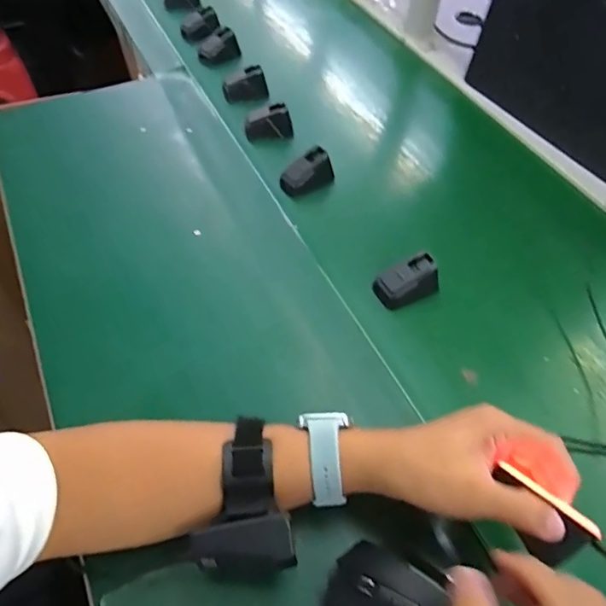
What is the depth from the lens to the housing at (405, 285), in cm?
53.4
